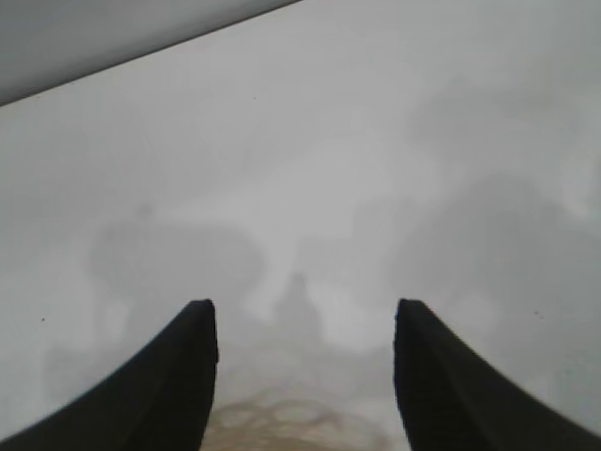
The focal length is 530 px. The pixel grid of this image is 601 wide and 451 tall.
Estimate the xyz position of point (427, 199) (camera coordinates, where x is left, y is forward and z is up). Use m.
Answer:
(-0.069, 0.288, 0.014)

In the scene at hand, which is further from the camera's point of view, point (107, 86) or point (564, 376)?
point (107, 86)

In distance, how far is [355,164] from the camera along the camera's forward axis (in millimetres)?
290

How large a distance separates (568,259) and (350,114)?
0.14 m

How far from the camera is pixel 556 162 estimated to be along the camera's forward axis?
298 millimetres

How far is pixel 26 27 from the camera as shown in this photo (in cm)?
29.9

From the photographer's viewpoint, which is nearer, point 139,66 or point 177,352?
point 177,352

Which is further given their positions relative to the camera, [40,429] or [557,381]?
[557,381]

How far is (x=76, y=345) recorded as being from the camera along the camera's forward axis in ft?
0.84

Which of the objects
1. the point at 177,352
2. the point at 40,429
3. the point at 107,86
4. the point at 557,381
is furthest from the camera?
the point at 107,86

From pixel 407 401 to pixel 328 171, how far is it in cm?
18.8

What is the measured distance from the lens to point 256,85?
305 millimetres

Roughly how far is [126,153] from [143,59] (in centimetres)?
6.7

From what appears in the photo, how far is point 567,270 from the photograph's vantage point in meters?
0.29

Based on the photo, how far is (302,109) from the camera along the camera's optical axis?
0.30 m

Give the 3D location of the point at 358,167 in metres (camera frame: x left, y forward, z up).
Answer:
(-0.032, 0.290, 0.032)

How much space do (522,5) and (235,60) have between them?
0.579 ft

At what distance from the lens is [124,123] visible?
30.7cm

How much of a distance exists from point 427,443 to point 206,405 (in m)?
0.05

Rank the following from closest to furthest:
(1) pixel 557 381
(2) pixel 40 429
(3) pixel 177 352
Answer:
(2) pixel 40 429, (3) pixel 177 352, (1) pixel 557 381

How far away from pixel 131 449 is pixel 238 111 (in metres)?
0.25

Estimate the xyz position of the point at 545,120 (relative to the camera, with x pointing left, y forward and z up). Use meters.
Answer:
(-0.141, 0.303, 0.060)

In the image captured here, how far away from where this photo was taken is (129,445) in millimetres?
68
